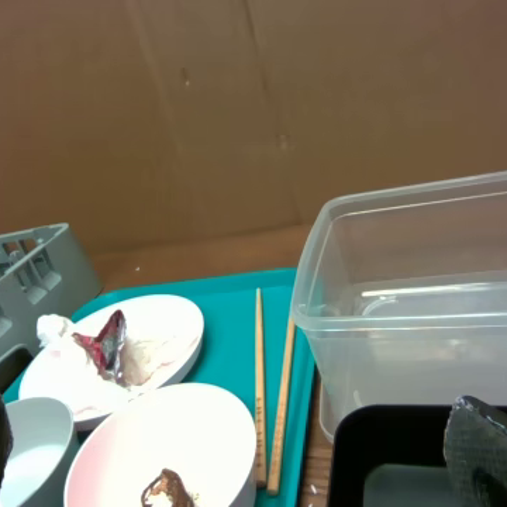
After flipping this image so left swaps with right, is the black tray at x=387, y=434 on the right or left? left
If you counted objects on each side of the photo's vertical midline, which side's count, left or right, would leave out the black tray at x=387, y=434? left
